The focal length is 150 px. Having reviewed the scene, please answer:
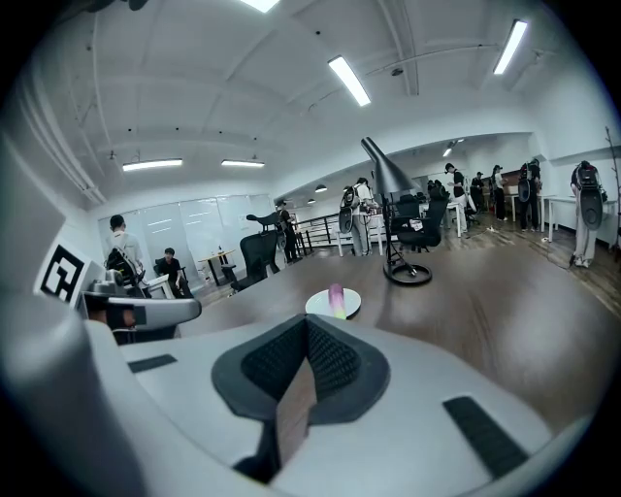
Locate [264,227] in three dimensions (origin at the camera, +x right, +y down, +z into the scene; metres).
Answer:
(-0.468, -0.183, 1.487)

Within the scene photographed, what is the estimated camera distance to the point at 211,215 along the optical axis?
3.931 meters

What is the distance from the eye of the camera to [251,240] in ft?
4.653

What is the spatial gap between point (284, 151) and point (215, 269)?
4249 millimetres

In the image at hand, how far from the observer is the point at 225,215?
424.1 cm

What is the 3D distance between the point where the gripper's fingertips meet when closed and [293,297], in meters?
0.417

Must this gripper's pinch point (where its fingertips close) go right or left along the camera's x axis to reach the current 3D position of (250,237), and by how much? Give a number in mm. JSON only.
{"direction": "left", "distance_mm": 573}

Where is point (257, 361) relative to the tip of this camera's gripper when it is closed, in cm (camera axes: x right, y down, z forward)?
(-1.9, 0.6, -4.6)

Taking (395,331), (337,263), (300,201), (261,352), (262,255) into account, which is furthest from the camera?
(300,201)

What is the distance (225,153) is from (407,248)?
18.041 feet

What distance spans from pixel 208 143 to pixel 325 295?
4.654m

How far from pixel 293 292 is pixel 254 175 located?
5.493 metres

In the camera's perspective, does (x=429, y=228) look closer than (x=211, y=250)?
Yes

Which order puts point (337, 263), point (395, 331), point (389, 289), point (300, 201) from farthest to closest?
point (300, 201) > point (337, 263) > point (389, 289) > point (395, 331)

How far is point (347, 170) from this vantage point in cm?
376.0

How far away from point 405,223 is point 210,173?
545.0cm

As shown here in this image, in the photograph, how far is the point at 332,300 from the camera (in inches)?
14.72

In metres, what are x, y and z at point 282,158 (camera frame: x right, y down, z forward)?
(-0.899, -2.940, 4.534)

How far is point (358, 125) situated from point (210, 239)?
198.20 inches

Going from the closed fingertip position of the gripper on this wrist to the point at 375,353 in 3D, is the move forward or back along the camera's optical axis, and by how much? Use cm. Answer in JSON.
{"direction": "back", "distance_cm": 5.1}

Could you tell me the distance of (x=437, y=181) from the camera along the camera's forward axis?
328.6cm

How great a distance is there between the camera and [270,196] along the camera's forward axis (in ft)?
17.809

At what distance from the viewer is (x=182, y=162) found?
3.155 meters

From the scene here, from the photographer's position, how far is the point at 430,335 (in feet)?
0.661

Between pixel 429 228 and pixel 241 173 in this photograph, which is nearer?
pixel 429 228

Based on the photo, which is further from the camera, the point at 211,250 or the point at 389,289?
the point at 211,250

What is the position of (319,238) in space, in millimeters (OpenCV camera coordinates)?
(334, -222, 4704)
